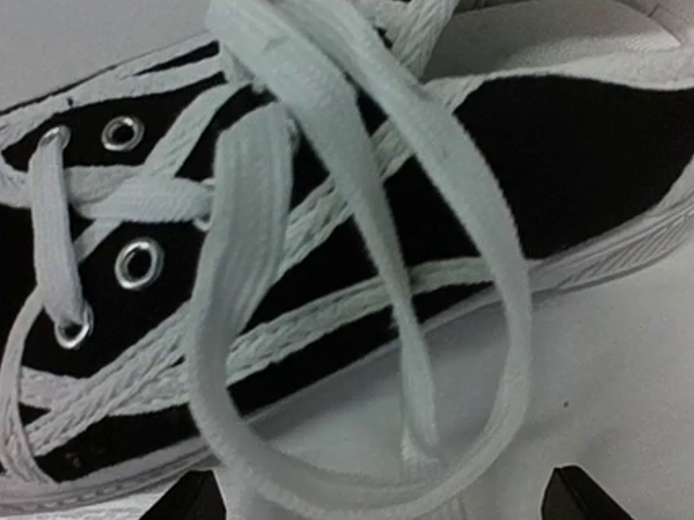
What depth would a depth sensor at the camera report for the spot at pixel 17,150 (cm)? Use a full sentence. The depth of the spot at pixel 17,150 is 10.0cm.
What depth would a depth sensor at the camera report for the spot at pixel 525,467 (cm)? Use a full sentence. The depth of the spot at pixel 525,467 is 12.4cm.
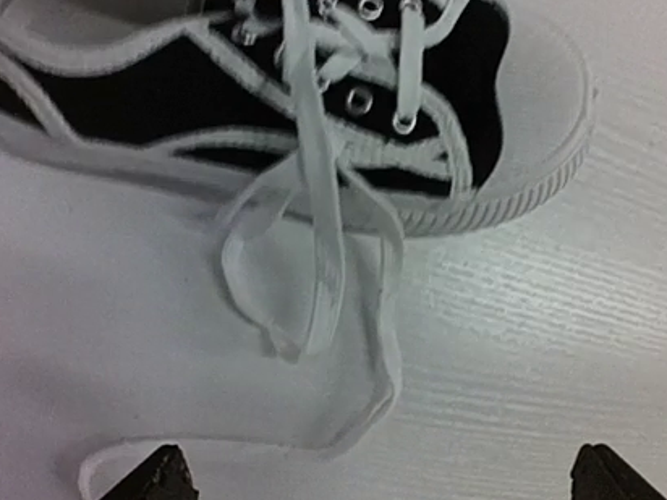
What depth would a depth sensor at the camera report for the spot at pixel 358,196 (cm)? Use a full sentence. The depth of the spot at pixel 358,196 is 18.3cm.
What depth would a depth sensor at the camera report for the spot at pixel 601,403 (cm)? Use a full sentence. The depth of the spot at pixel 601,403 is 21.5cm.
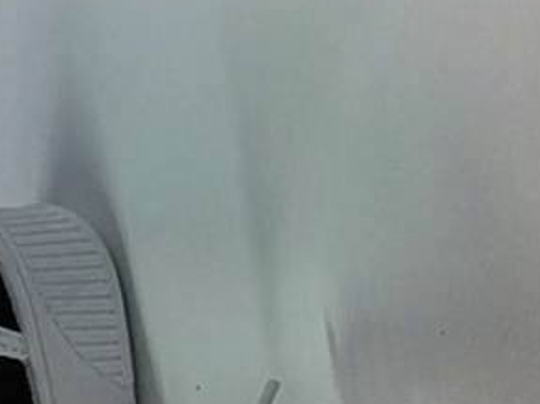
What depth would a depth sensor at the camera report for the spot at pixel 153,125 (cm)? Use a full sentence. The depth of the spot at pixel 153,125 is 19.4cm.
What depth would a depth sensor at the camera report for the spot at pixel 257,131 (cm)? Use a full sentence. The depth of the spot at pixel 257,131 is 15.9cm.
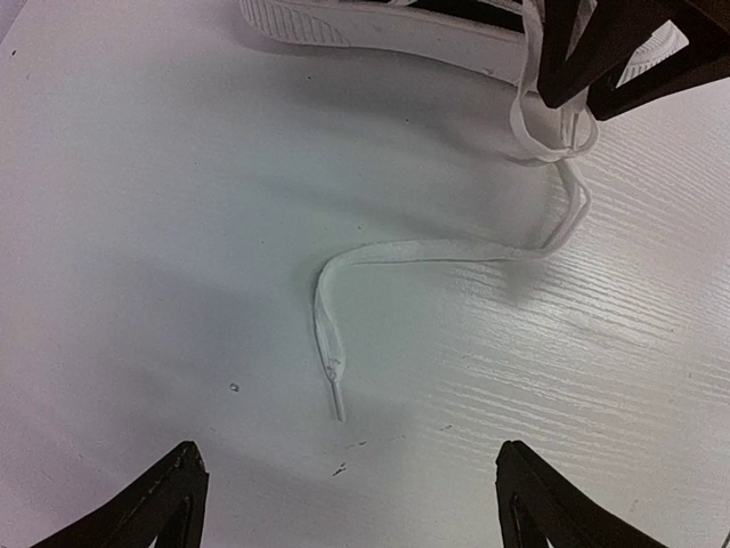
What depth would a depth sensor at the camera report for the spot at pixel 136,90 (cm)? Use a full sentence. The depth of the spot at pixel 136,90 is 19.8cm.
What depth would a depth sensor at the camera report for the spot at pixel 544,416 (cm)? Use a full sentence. The depth of the spot at pixel 544,416 is 15.7cm.
